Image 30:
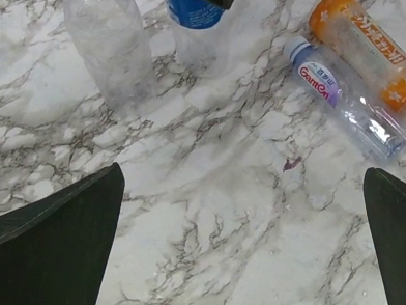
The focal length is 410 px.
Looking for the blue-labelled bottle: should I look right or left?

Right.

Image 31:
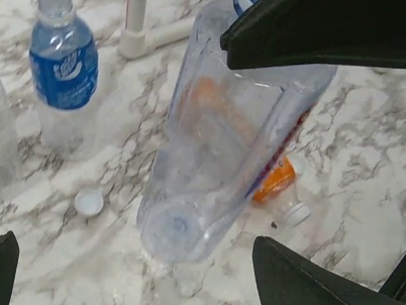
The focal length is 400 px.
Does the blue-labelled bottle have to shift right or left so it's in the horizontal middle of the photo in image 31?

Right.

